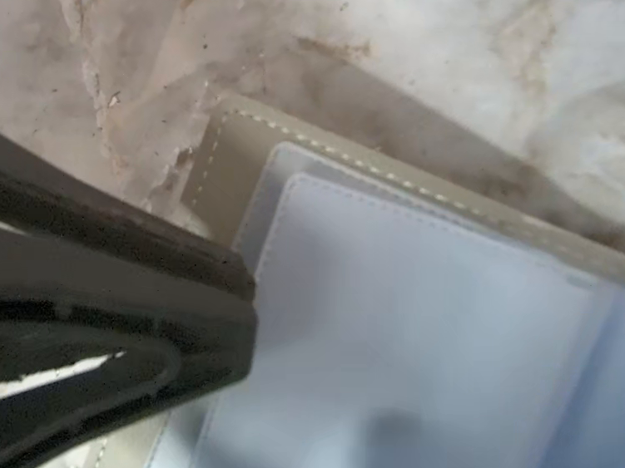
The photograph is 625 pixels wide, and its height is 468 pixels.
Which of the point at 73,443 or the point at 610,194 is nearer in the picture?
the point at 73,443

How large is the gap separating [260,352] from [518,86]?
0.071 meters

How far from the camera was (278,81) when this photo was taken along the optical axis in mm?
143

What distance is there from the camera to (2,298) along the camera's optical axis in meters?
0.071

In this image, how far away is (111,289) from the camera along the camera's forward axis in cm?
7.8

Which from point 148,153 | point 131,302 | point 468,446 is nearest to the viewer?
point 131,302

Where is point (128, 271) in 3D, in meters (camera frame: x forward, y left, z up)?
(0.082, 0.028, -0.005)

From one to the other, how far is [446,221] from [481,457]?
0.124 ft

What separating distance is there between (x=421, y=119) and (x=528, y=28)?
2.5 centimetres

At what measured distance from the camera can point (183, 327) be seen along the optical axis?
88mm

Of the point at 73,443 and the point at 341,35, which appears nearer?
the point at 73,443

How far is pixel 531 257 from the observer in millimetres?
108

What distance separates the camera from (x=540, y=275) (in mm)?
107

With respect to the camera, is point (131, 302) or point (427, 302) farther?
point (427, 302)

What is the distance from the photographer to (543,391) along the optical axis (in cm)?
10.7

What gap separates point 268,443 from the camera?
113mm

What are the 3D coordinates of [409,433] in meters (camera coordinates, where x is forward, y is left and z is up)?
(0.110, -0.016, -0.033)

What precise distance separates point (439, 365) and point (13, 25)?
17.6 centimetres

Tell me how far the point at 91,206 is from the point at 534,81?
0.291ft

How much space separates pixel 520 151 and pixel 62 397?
9.7cm

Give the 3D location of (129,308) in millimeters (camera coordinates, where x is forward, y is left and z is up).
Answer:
(79, 27, -10)

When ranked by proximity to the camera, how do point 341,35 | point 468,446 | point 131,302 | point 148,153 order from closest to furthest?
point 131,302
point 468,446
point 341,35
point 148,153

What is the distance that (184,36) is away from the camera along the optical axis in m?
0.154
